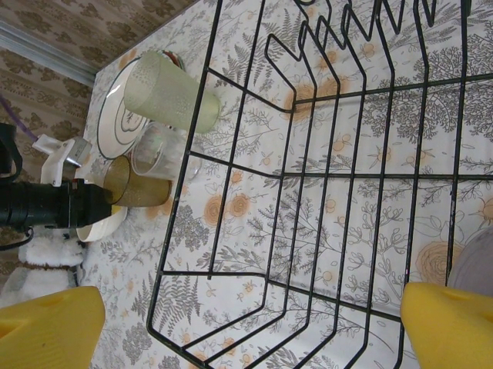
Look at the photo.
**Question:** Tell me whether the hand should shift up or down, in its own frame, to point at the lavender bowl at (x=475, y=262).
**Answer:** down

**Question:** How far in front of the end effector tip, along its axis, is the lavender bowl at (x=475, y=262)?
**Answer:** 6.5 centimeters

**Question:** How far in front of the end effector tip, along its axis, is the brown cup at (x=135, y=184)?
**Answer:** 29.4 centimeters

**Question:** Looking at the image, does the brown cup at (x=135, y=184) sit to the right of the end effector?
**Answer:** nope

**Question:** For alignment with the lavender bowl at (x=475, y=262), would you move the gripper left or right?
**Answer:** right

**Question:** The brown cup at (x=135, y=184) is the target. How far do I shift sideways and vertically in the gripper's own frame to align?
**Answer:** 14.9 centimeters left; 9.8 centimeters down

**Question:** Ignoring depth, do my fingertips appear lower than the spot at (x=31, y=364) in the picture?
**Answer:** nope

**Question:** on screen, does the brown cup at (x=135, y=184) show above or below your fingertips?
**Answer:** above

